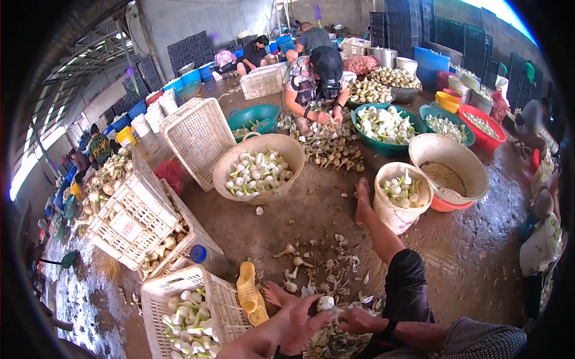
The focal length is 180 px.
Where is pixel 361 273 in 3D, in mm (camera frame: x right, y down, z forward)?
(300, 387, 700)

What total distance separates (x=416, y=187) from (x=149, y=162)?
9.405ft

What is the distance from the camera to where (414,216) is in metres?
0.622

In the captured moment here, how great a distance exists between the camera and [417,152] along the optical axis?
0.925 meters

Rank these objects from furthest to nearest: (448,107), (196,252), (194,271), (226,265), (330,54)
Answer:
(448,107) > (330,54) > (226,265) > (196,252) > (194,271)

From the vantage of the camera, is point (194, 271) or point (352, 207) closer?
point (194, 271)

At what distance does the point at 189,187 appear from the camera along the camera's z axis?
1375 millimetres

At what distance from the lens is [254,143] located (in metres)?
1.235

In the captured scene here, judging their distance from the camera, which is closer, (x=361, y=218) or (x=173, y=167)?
(x=361, y=218)

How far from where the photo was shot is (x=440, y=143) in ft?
2.960

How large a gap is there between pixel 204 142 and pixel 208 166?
19.7 centimetres

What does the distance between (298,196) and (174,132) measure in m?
0.948

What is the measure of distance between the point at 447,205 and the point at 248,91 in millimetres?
2563

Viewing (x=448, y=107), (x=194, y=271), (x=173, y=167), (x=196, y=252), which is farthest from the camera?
(x=448, y=107)

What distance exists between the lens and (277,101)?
2.086 metres

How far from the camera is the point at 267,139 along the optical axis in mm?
1214

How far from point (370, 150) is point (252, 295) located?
1.107m

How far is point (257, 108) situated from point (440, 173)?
1.647 m

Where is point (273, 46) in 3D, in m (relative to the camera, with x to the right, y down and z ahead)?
(-0.706, -5.177, 5.378)

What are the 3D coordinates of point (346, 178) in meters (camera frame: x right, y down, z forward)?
(0.318, -0.042, 1.068)

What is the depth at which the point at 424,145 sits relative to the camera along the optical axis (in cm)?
93.3

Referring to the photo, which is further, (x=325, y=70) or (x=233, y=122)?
(x=233, y=122)

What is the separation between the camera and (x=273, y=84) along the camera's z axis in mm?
2241
